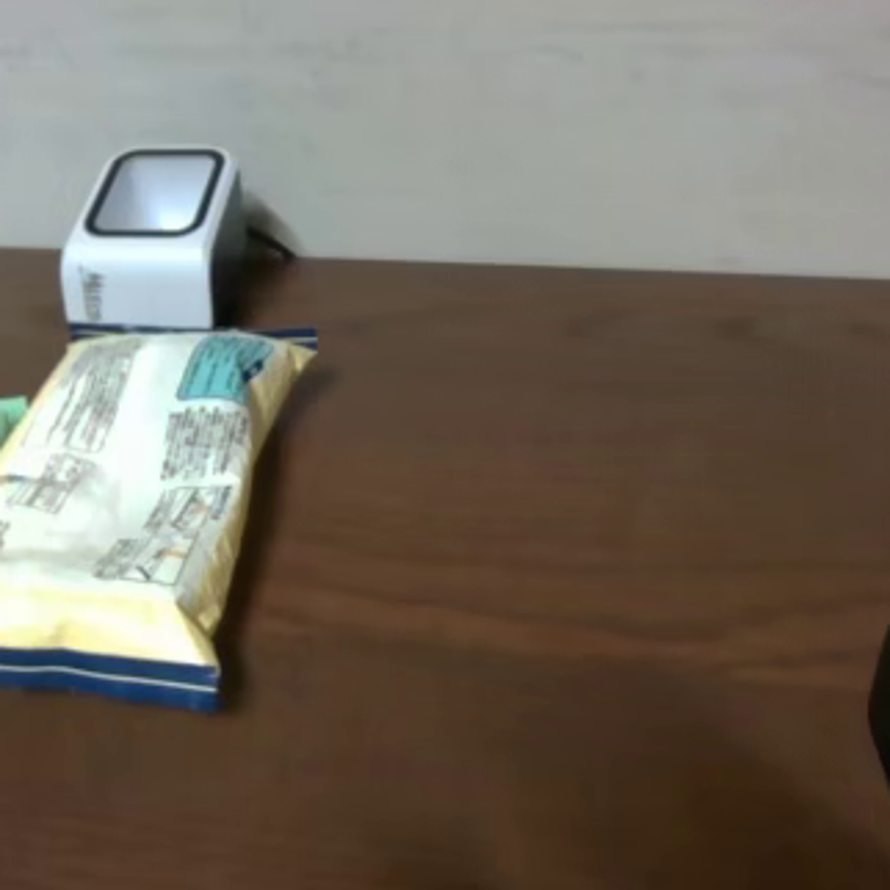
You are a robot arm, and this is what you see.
Q: For alignment with the snack bag @ (64, 587), what lateral step should the arm take (inches)? Tell me briefly.
A: About 4.4 inches to the left.
Q: Depth estimate for the snack bag @ (64, 587), please. Answer in inches. Tell me briefly.
A: It's about 11.7 inches away.
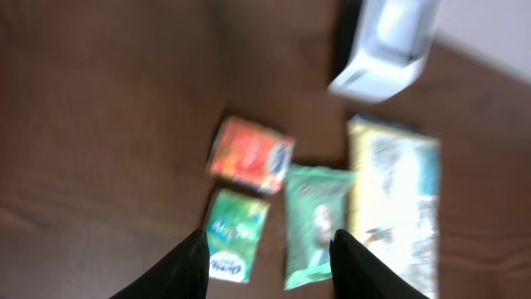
Q: For alignment with the green pouch @ (318, 185), what lateral step should the arm take (inches)? Tell me briefly.
A: About 2.1 inches to the right.
Q: Depth estimate for the green pouch @ (318, 185), please. Answer in inches. Tell me briefly.
A: It's about 10.9 inches away.
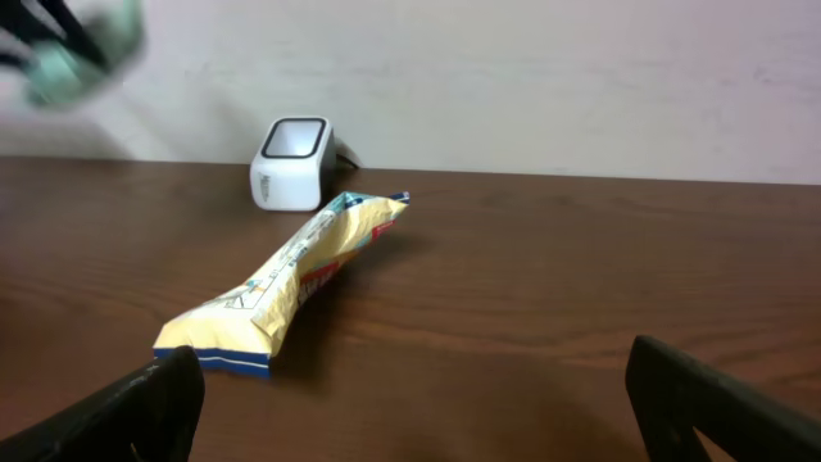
Q: For alignment with the snack bag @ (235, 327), what lateral step should the arm take (inches)? Tell me briefly.
A: About 4.6 inches to the left.
Q: Depth estimate for the snack bag, please. Answer in inches. Tell me briefly.
A: It's about 11.2 inches away.
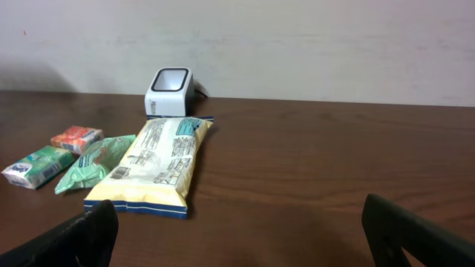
Q: For alignment with the snack bag @ (145, 185), what lateral step should the arm take (inches)? Tell me briefly.
A: About 4.4 inches to the left.
Q: Depth estimate for the snack bag @ (145, 185), please. Answer in inches. Tell me briefly.
A: It's about 11.7 inches away.
